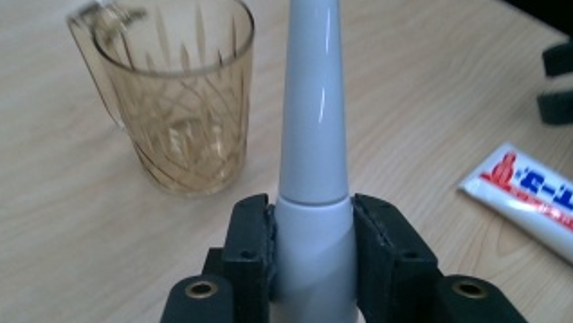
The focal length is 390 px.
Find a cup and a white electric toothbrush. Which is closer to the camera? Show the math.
Cup: pixel (163, 38), depth ≈ 23.1 cm
White electric toothbrush: pixel (314, 311), depth ≈ 9.2 cm
Compare the depths: 9.2 < 23.1
Closer to the camera: white electric toothbrush
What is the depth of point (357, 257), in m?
0.095
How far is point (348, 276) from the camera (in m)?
0.093
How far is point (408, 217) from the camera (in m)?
0.260
